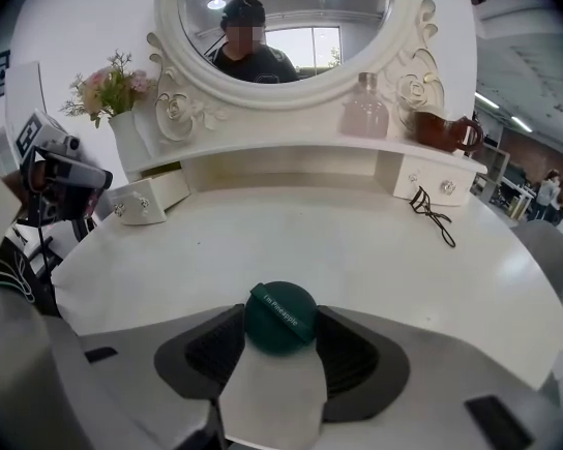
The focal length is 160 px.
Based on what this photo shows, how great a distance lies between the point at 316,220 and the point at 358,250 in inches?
2.66

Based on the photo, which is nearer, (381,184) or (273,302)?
(273,302)

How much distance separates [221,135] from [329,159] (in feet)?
0.818

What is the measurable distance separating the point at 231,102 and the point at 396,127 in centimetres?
34.1

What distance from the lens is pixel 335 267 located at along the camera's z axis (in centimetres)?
14.0

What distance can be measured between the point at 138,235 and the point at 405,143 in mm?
459

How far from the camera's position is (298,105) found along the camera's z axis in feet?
0.855

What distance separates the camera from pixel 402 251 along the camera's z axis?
0.146 m

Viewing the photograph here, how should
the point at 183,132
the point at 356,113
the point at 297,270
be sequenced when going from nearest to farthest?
the point at 297,270
the point at 356,113
the point at 183,132

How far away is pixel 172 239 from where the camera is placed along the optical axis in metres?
0.194

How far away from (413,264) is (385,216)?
0.085 metres

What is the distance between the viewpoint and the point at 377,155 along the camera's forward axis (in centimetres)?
29.7

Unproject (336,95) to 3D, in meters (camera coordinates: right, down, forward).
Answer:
(0.102, -0.241, 0.237)

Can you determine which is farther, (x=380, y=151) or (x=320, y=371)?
(x=380, y=151)

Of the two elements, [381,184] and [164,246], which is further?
[381,184]

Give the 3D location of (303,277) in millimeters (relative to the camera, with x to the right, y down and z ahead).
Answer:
(20, 47, 134)

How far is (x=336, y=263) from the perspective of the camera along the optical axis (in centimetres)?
14.4

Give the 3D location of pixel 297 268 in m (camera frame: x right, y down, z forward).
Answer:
(0.015, 0.041, 0.143)

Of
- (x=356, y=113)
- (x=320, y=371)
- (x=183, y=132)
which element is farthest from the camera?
(x=183, y=132)

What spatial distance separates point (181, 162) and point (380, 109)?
36.3 cm

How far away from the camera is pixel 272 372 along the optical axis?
0.252ft

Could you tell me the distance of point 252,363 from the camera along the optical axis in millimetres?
82

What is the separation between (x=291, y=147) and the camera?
32.5 cm
